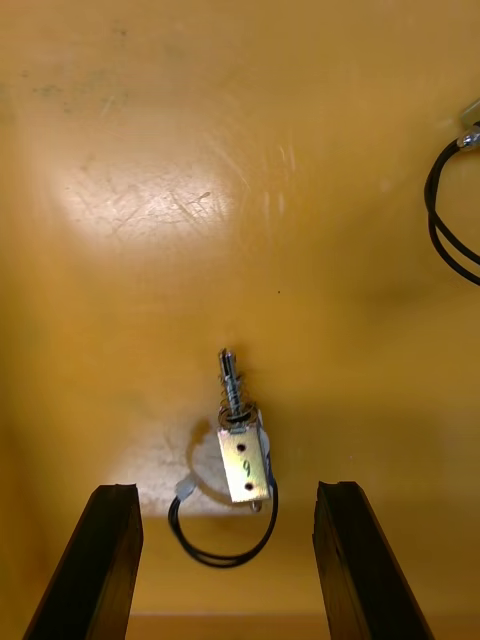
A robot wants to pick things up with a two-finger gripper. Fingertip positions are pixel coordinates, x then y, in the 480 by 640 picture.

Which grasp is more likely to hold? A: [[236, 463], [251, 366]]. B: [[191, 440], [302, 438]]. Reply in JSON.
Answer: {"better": "B", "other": "too_narrow"}

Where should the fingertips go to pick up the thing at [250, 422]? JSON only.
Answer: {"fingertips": [[190, 420], [298, 413]]}

